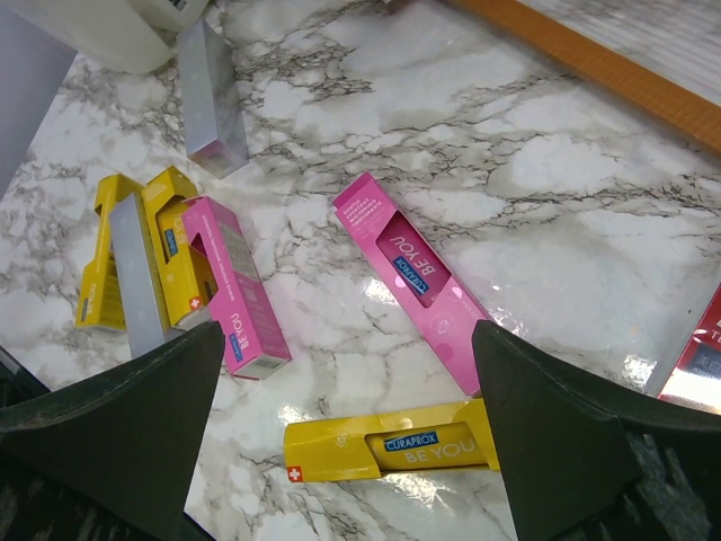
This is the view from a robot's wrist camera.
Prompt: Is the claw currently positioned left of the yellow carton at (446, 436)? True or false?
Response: true

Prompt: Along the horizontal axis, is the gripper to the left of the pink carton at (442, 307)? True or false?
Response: true

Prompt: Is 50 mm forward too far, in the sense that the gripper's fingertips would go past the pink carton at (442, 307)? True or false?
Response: false

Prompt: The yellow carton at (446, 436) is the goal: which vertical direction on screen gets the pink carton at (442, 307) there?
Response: down

